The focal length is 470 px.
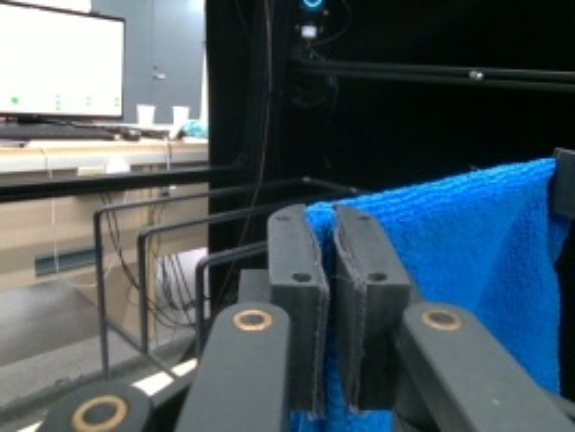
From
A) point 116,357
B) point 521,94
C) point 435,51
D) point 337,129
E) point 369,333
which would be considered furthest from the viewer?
point 116,357

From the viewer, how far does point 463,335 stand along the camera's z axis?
0.068m

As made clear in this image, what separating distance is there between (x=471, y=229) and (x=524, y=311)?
0.051 metres

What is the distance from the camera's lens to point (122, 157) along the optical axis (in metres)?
1.467

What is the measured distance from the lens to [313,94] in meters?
1.432

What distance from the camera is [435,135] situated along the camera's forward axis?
3.981 feet

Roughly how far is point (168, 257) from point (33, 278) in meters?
0.484

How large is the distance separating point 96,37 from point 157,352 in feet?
3.679

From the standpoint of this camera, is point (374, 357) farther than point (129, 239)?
No

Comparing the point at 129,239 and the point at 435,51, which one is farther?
the point at 129,239

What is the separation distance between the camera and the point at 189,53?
4.688m

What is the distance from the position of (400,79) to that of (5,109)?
1241 millimetres

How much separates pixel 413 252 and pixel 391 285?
0.066 m

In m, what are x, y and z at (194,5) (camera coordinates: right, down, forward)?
(-0.919, -2.063, 4.592)

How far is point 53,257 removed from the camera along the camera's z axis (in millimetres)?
1396

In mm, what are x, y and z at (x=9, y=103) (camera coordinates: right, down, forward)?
(-908, -368, 1502)

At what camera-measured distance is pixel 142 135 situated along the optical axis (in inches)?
65.59

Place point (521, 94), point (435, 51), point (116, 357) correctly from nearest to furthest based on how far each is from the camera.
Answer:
1. point (521, 94)
2. point (435, 51)
3. point (116, 357)

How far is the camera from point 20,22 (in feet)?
4.780

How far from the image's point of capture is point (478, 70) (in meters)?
1.049

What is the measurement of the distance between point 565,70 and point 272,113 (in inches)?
29.22

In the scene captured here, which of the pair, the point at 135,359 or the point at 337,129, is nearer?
the point at 337,129

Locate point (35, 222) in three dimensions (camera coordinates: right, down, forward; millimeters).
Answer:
(-727, 19, 1331)
